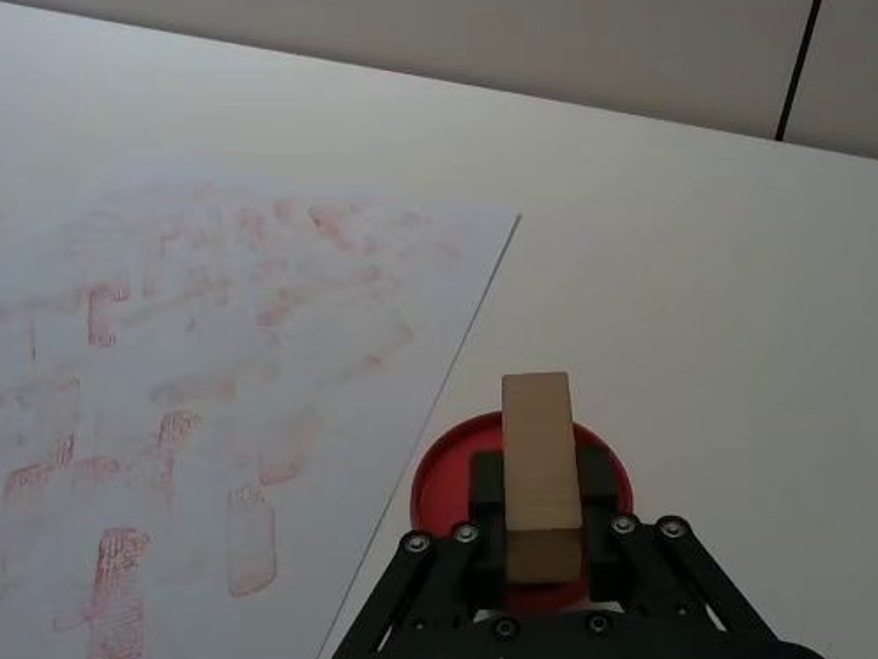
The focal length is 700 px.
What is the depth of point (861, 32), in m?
0.42
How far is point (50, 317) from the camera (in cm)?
26.0
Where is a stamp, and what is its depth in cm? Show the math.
Position in the image: (543, 469)
Edges: (537, 374), (546, 584)
Apparent size = √((546 − 537)² + (584 − 374)²) = 210 px
Physical size ≈ 4.9 cm
Distance from the camera = focal length × physical size / apparent size = 700 × 4.9 / 210 = 16.3 cm
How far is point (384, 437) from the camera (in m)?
0.22
